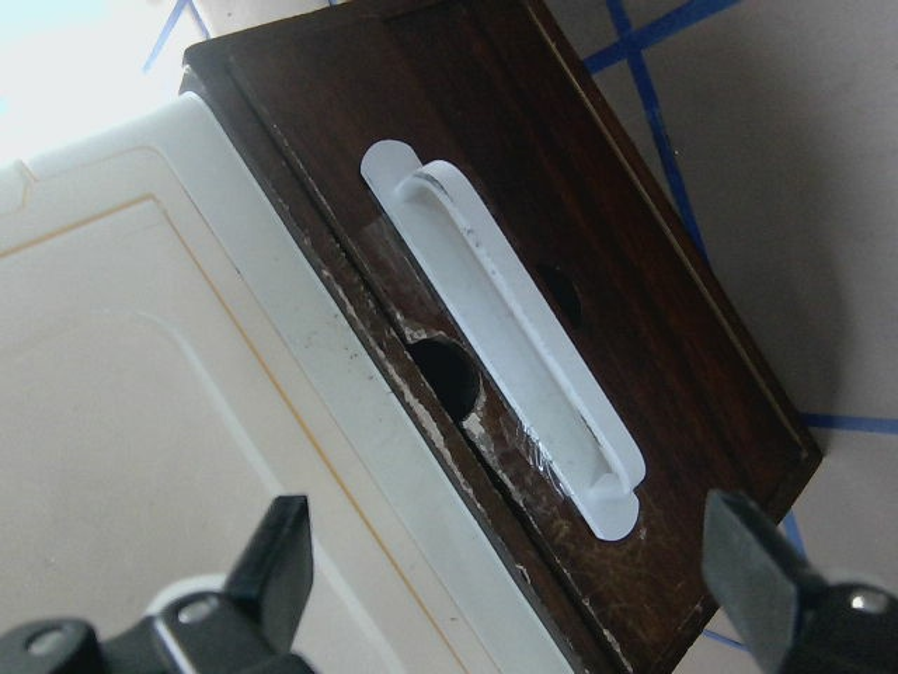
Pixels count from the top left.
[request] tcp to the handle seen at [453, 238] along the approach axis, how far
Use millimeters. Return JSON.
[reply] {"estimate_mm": 129}
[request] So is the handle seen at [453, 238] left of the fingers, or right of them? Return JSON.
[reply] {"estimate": "left"}
